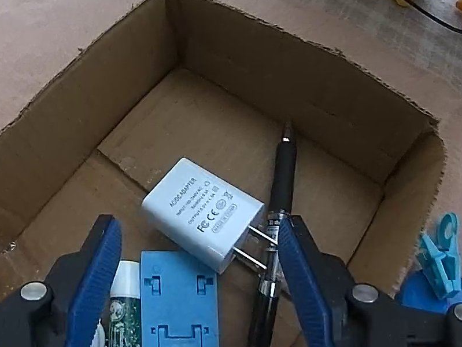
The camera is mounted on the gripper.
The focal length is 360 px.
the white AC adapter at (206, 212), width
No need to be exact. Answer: 5 cm
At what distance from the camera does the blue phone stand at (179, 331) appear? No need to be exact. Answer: 15 cm
